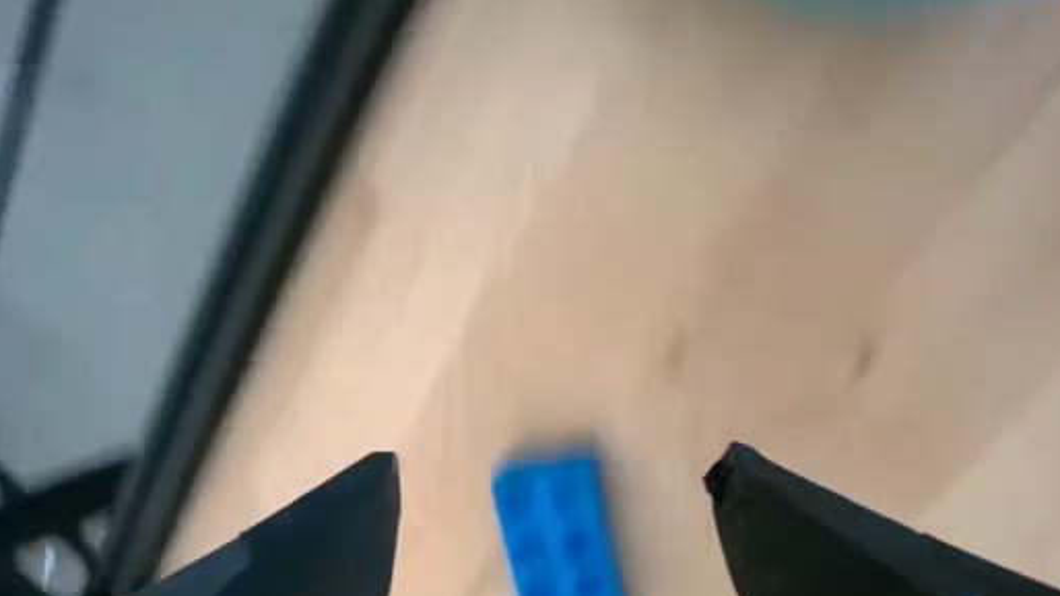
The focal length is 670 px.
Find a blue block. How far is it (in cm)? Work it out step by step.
Position in the image: (547, 485)
Endpoints: (512, 568), (613, 548)
Apparent size = sqrt((613 - 512)**2 + (568 - 548)**2) = 103 px
Real size ~ 3.3 cm
Depth = focal length * real size / apparent size = 670 * 3.3 / 103 = 21.5 cm
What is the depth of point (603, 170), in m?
0.195
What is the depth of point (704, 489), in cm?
20.4
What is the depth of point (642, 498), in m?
0.210
